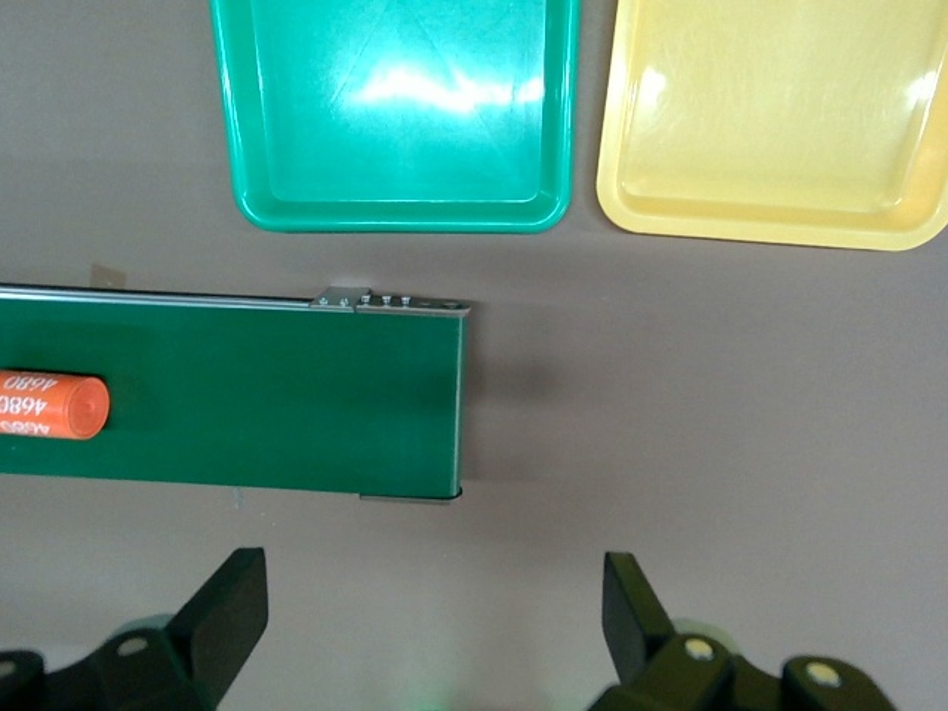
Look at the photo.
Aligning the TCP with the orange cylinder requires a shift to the left.
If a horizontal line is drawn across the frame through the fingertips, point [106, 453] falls above it.
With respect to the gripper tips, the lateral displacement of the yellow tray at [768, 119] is 22.9 cm to the right.
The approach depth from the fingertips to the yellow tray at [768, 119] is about 28.1 cm.
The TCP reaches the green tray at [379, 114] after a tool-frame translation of 6.0 cm to the left, 21.0 cm up and 29.2 cm forward.
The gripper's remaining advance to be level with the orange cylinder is 24.2 cm.
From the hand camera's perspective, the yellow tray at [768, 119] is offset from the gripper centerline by 20.5 cm up.
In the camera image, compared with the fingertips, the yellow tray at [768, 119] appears higher.
